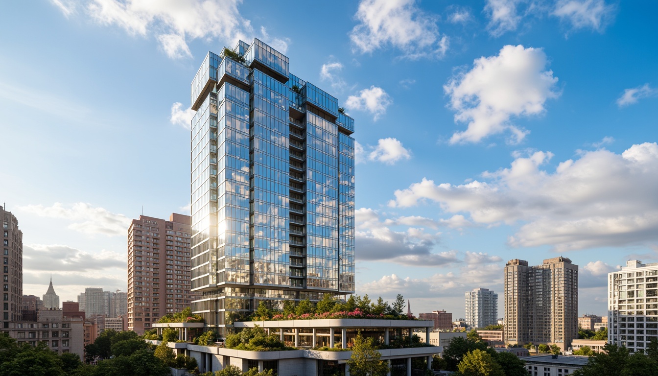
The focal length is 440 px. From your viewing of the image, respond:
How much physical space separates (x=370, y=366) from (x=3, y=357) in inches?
2223

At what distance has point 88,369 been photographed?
244 ft

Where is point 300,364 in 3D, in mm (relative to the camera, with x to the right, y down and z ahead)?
(-4935, 31024, 76688)

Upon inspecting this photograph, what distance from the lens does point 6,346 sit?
76000mm

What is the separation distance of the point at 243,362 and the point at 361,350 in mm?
21511

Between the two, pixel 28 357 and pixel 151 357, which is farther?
pixel 151 357

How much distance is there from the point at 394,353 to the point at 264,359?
2306cm

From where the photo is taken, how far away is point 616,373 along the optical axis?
65.9m

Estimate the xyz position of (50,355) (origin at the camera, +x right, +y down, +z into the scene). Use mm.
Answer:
(-43935, 26423, 68938)

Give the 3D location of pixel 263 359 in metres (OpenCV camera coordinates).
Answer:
(-10.74, 27.92, 71.38)

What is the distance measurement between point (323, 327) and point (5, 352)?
51.2m

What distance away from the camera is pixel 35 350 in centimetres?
6875

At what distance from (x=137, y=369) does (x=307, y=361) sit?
27.9 meters

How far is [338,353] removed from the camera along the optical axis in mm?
70688

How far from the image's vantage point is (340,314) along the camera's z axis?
76688 millimetres

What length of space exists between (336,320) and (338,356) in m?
6.04

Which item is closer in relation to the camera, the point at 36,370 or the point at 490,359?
the point at 36,370

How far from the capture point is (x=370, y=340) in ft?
228

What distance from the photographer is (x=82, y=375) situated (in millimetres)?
70750

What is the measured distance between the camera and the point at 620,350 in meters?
70.2
